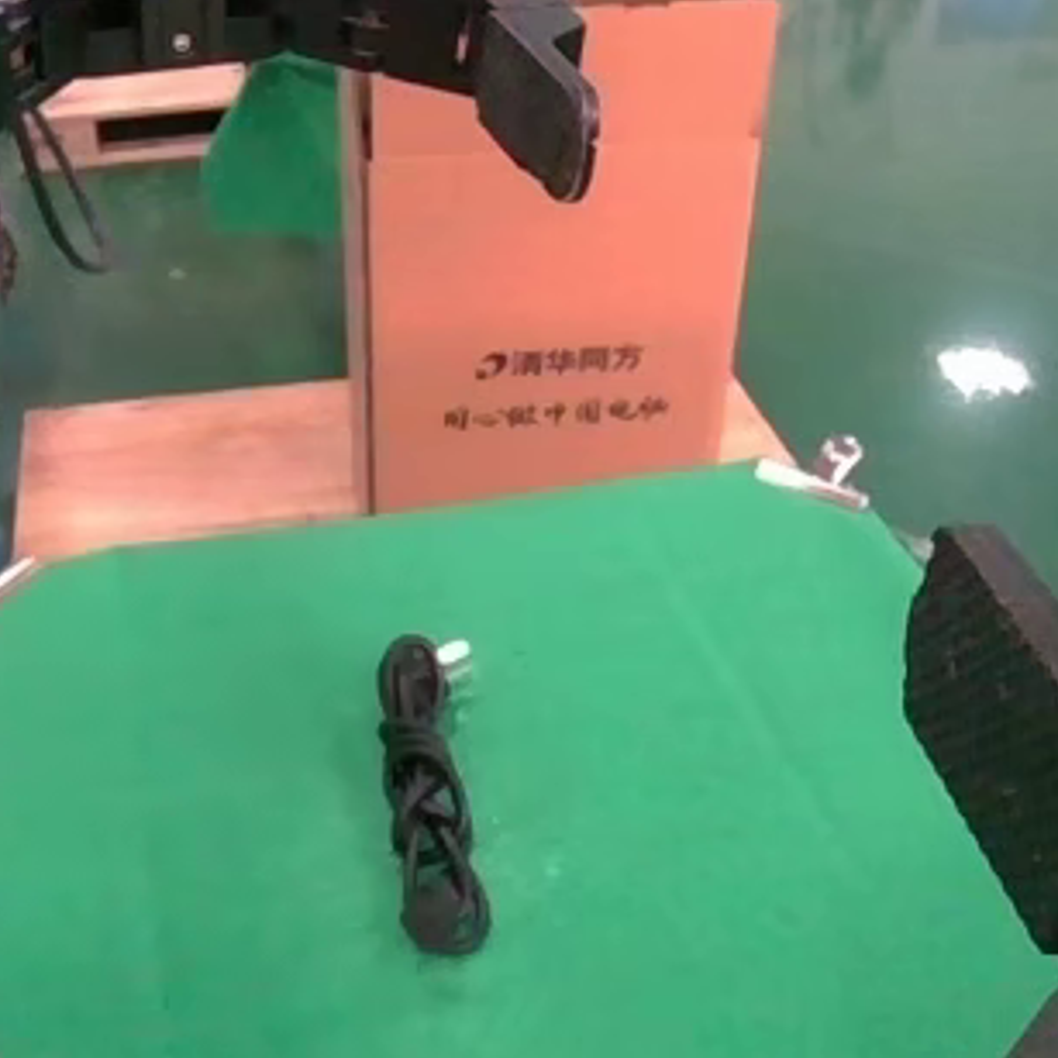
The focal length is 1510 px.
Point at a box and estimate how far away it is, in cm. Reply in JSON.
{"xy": [542, 315], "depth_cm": 150.9}
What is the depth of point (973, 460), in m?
2.06
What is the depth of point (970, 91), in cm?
310.6
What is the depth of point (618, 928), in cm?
70.0
